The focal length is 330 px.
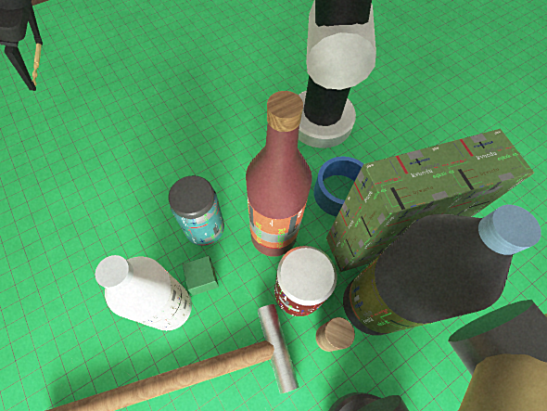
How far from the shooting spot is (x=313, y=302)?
0.389 meters

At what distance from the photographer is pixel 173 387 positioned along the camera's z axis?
1.377ft

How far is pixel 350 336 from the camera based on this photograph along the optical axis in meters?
0.399

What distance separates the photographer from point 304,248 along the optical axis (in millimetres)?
416

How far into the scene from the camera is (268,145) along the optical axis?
1.006 ft

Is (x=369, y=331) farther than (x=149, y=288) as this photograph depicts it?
Yes

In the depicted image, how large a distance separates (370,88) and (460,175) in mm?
414

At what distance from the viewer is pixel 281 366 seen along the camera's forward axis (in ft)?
1.414

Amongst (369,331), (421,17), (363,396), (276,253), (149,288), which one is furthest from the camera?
(421,17)

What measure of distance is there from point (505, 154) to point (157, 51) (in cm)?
69.2

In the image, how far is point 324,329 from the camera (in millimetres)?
410

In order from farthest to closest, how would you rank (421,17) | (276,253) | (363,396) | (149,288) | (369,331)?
(421,17)
(276,253)
(369,331)
(363,396)
(149,288)

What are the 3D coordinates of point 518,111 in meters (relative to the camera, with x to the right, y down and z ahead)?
(0.497, -0.190, 0.673)

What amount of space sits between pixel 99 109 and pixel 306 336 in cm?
57.5

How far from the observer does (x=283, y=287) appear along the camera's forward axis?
39.5 centimetres

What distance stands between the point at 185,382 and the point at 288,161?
31.8cm

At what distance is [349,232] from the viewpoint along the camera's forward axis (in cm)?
43.2

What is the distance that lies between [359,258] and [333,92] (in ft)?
0.867

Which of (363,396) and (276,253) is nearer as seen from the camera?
(363,396)

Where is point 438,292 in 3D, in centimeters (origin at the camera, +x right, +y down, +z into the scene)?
(13.2, 7.0, 26.5)

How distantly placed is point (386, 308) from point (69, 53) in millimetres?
813

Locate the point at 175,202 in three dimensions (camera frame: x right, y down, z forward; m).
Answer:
(-0.129, -0.004, 0.425)
